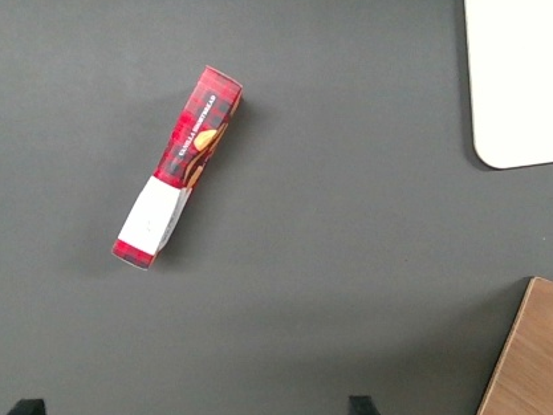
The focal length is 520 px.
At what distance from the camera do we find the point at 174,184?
1.680 ft

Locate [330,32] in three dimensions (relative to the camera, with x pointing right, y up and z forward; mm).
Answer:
(62, 203, 618)

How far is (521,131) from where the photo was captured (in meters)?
0.649

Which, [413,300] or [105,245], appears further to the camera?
[413,300]

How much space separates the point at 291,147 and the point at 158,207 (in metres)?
0.189

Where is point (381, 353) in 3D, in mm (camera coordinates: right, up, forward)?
(132, -185, 654)

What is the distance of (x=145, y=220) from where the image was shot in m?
0.512

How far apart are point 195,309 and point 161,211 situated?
0.167 m

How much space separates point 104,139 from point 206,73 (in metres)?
0.175

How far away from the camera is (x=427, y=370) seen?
0.662 meters

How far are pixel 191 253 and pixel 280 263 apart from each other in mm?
109

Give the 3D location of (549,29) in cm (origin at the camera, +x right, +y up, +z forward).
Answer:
(31.9, 20.7, 64.3)

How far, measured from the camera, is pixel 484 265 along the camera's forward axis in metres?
0.658

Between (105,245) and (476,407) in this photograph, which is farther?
(476,407)

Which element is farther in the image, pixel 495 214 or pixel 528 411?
pixel 495 214

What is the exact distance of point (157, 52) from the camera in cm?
59.9

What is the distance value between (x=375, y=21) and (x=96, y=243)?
0.423 meters

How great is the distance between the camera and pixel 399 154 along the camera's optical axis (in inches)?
25.09

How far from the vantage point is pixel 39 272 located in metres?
0.603

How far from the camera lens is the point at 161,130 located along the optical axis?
23.88 inches

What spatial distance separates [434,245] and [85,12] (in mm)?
500
